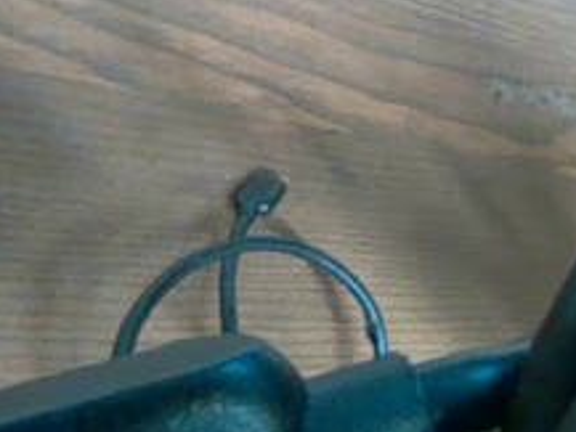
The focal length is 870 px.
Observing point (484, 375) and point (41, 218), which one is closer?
point (484, 375)

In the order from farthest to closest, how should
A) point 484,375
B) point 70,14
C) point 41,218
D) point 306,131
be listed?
point 306,131
point 70,14
point 41,218
point 484,375

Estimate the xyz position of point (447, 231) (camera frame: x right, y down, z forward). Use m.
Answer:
(0.078, 0.008, 0.414)

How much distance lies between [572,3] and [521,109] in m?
0.107

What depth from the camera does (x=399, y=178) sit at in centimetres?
40.8

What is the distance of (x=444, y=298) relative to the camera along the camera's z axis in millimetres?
399

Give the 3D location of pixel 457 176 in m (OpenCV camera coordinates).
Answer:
(0.086, -0.020, 0.429)

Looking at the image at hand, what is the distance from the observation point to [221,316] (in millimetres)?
337

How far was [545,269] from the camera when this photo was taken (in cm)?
44.3

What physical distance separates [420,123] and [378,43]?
4.3 cm

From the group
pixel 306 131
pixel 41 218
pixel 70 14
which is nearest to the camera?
pixel 41 218

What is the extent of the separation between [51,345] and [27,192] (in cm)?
5.4

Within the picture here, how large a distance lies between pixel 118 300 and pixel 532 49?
0.965ft

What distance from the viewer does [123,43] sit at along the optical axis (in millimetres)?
356

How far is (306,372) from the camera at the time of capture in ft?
1.143

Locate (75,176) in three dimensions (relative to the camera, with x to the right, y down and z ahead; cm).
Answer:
(-7.2, -1.3, 32.9)

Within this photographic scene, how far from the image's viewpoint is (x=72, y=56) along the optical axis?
34.4 cm

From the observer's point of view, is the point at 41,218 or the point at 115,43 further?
the point at 115,43

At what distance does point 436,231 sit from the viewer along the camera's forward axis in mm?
410

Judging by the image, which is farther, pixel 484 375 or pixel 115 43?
pixel 115 43

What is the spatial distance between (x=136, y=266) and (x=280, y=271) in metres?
0.059

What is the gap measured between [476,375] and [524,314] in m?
0.360

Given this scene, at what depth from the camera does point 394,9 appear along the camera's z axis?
444 mm
